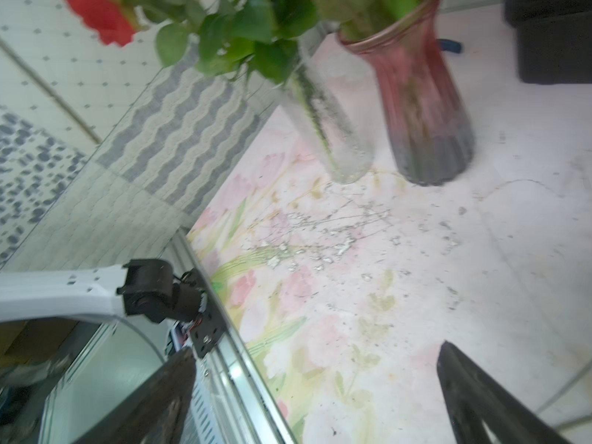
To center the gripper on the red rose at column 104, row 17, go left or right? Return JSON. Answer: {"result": "left"}
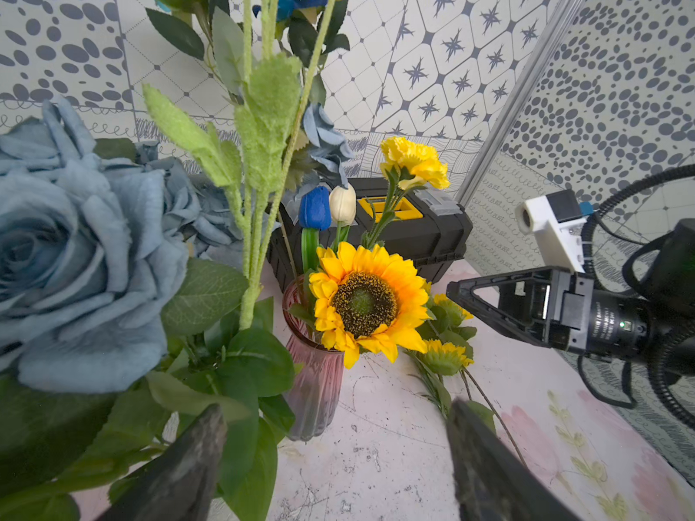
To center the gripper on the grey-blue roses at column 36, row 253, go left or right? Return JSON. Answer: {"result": "left"}
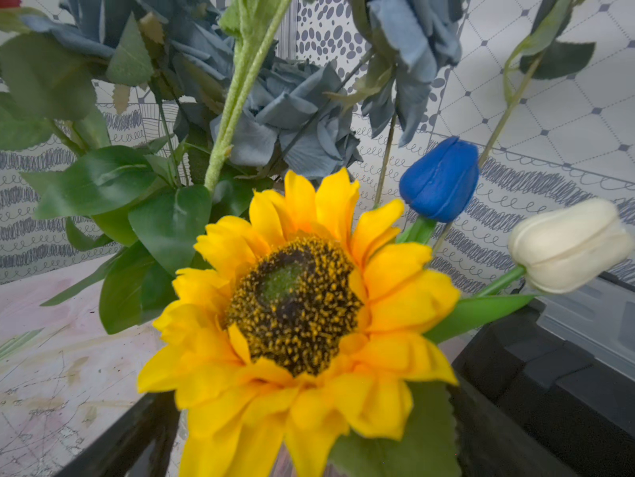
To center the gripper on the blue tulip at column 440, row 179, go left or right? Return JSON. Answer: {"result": "right"}
